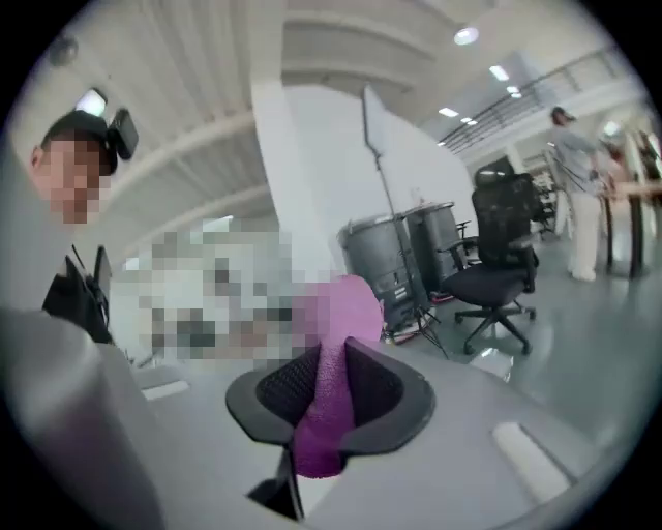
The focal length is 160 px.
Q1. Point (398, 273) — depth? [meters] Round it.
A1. 1.19 m from the camera.

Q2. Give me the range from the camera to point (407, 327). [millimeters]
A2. 1322 mm, roughly.

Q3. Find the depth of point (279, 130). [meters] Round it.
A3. 0.87 m from the camera.

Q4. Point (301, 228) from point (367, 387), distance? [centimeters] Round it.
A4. Around 91 cm.

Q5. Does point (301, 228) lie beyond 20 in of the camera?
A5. yes

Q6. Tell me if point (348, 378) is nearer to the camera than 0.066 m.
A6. no

